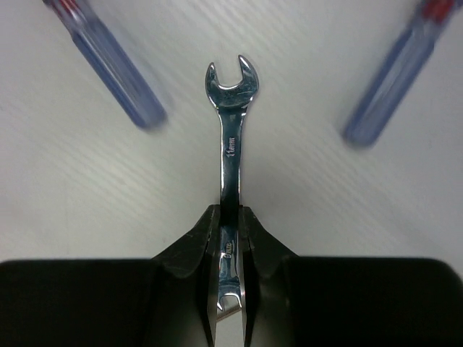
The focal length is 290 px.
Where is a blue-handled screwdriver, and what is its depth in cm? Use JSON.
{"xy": [92, 37], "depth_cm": 12.0}
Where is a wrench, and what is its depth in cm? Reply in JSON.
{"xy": [230, 101], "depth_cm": 13.2}
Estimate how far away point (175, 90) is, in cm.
13.3
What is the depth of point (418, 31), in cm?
11.7
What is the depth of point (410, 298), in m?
0.030
